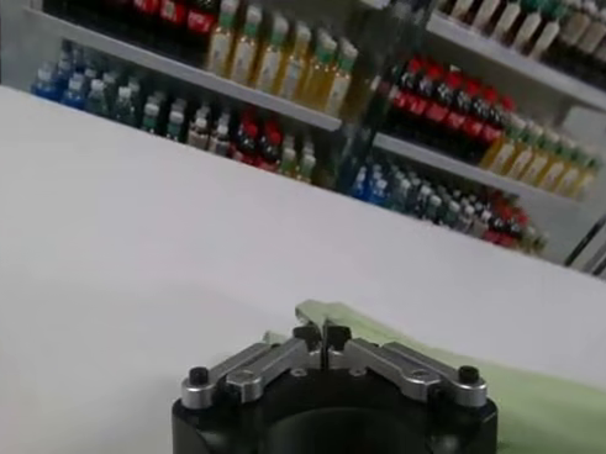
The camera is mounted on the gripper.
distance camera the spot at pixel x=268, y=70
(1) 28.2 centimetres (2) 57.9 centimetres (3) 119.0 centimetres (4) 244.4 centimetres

(3) 119.0 centimetres

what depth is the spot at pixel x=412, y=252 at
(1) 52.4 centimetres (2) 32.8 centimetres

(1) 52.4 centimetres

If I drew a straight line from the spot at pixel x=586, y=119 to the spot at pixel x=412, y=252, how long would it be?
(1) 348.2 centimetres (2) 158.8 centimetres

(2) 158.8 centimetres

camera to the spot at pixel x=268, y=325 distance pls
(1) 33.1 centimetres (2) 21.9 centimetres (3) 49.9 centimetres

(1) 33.1 centimetres

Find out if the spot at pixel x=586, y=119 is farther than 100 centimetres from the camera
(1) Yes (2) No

(1) Yes

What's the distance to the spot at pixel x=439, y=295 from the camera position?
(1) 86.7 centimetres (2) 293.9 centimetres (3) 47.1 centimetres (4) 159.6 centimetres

(3) 47.1 centimetres

